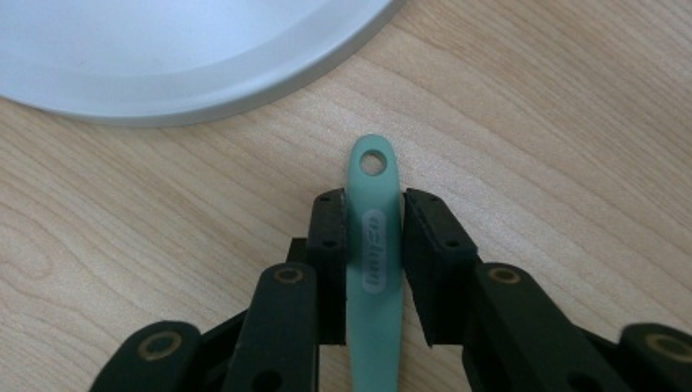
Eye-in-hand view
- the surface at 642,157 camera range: 4 in
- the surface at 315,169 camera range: 4 in
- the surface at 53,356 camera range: 4 in
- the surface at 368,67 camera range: 4 in
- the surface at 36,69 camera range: 4 in
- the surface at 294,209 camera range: 4 in
